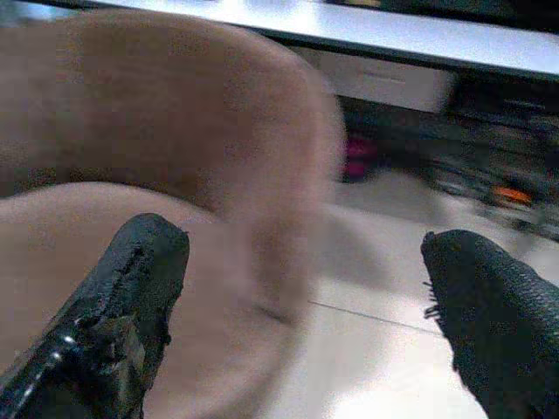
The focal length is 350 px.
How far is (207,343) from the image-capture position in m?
0.521

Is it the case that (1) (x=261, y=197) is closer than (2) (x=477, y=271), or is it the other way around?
(2) (x=477, y=271)

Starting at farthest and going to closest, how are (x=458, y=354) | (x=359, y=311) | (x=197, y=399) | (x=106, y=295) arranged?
1. (x=359, y=311)
2. (x=197, y=399)
3. (x=458, y=354)
4. (x=106, y=295)

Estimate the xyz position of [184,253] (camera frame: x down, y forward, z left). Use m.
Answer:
(0.012, 0.095, 0.025)

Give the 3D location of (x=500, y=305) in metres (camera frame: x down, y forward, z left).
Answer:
(0.020, 0.072, -0.045)

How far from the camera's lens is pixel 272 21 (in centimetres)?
85.1

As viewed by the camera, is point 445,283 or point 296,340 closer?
point 445,283

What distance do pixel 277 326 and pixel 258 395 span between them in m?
0.103

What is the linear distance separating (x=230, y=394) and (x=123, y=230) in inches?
18.59

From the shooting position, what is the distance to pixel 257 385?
0.509m

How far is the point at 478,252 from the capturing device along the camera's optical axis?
8.0cm

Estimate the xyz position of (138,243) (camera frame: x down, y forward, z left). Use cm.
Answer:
(0.8, 7.7, 3.1)

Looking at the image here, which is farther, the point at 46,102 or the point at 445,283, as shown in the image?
the point at 46,102

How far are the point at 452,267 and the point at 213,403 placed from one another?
477mm

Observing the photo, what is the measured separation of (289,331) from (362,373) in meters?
0.438

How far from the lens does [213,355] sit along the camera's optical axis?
51.1 cm

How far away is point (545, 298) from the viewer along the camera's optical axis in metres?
0.064

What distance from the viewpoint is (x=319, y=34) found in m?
0.786

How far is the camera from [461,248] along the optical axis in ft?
0.277

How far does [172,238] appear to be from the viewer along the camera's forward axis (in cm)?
8.7

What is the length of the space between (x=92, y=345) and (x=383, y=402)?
94.3cm

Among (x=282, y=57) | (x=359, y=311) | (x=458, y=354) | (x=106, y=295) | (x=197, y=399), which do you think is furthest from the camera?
(x=359, y=311)
